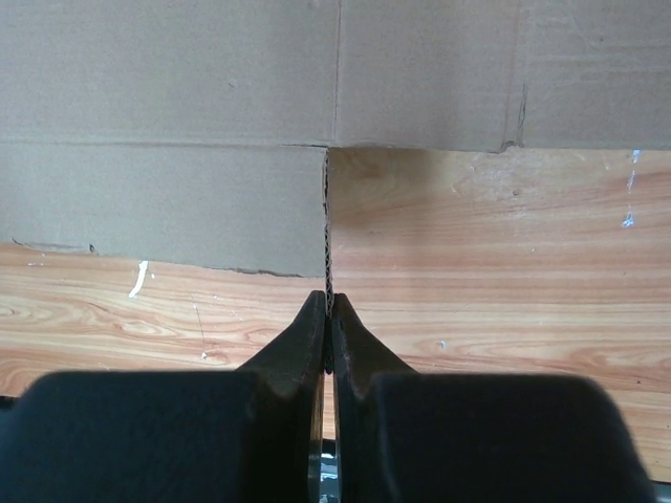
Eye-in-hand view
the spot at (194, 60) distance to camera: 172 millimetres.
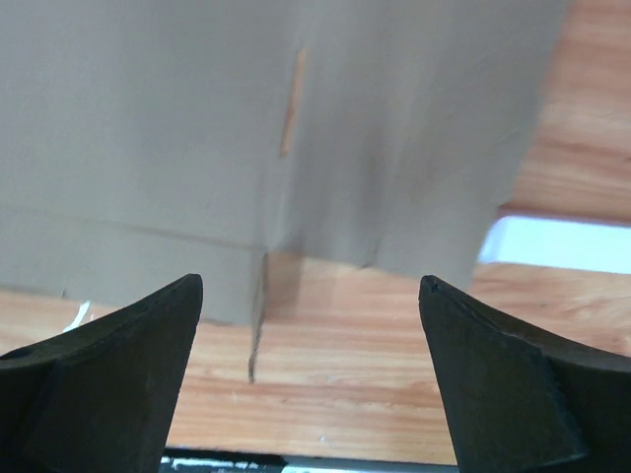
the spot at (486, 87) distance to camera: 217 millimetres.
